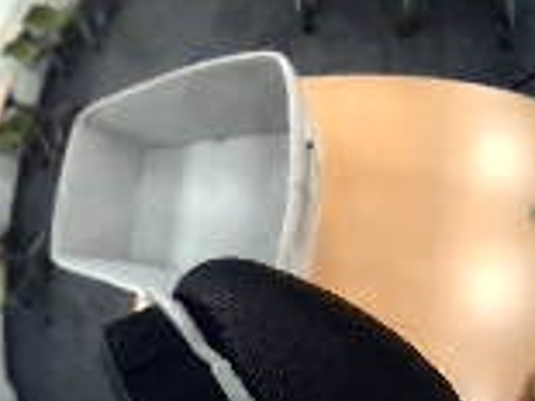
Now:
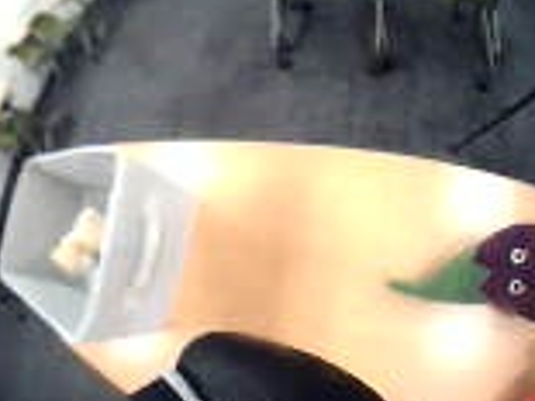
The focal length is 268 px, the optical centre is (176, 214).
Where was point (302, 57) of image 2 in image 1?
[325, 22]
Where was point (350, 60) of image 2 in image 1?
[375, 23]
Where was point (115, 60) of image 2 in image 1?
[120, 45]
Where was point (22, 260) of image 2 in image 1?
[82, 245]
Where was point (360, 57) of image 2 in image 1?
[385, 20]
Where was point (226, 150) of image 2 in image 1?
[334, 86]
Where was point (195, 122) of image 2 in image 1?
hidden
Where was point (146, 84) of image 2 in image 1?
[160, 64]
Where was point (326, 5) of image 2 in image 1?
out of view
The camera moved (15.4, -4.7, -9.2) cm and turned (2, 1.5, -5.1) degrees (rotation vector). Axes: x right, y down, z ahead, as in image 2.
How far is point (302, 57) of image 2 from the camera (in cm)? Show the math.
Match in image 1: (325, 22)
Lens distortion: too large to triangulate
Depth ~ 122.4 cm
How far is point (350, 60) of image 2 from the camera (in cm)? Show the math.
Match in image 1: (375, 23)
Lens distortion: too large to triangulate
Depth ~ 106.8 cm
